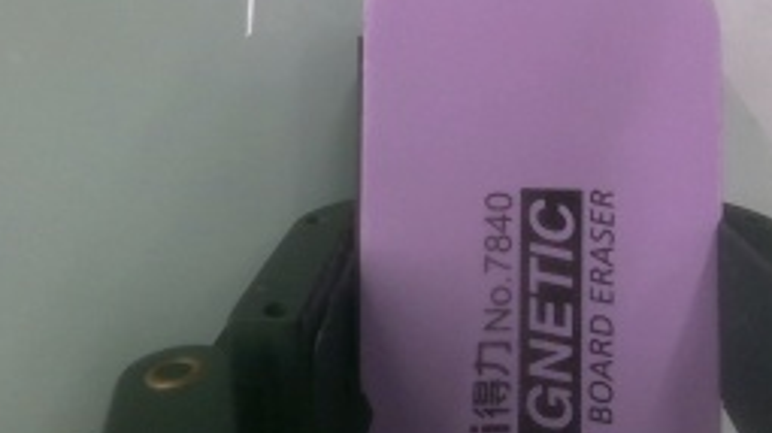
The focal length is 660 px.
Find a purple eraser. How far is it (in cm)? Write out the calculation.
Pixel: (540, 192)
Edge pixels: (361, 263), (712, 263)
Apparent size = 712 - 361 = 351 px
Real size ≈ 4.3 cm
Depth = focal length * real size / apparent size = 660 * 4.3 / 351 = 8.1 cm
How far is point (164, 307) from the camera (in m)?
0.12
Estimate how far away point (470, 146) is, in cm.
8.0
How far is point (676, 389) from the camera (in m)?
0.08
